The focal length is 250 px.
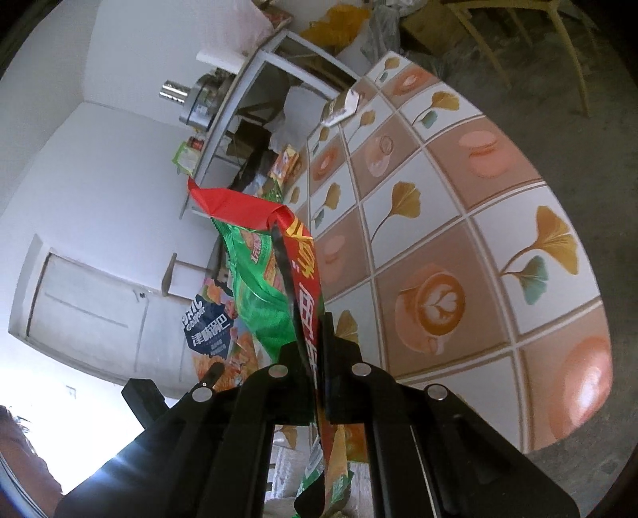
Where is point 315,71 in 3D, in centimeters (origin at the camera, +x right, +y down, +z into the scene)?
(-0.5, -118.0, 116.9)

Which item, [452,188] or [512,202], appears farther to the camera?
[452,188]

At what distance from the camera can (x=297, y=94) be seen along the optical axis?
1195 mm

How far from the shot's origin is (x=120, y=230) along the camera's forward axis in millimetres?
1549

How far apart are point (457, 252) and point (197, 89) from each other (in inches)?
47.57

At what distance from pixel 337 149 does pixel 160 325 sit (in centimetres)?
203.9

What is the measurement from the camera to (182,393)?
158.5 cm

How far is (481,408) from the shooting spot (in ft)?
0.33

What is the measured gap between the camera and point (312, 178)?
15.98 inches

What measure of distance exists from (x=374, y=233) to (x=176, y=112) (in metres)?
2.69

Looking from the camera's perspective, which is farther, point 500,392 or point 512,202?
point 512,202

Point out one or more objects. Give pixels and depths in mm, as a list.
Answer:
- wrapper (339,109): 357 mm

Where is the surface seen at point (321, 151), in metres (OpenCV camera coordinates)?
(0.009, -0.207, 0.420)

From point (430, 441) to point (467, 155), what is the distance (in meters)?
0.20

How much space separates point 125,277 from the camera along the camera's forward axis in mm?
1540

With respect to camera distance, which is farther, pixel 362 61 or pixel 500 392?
pixel 362 61

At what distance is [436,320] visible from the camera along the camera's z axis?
5.89 inches

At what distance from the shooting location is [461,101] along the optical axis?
0.18 m
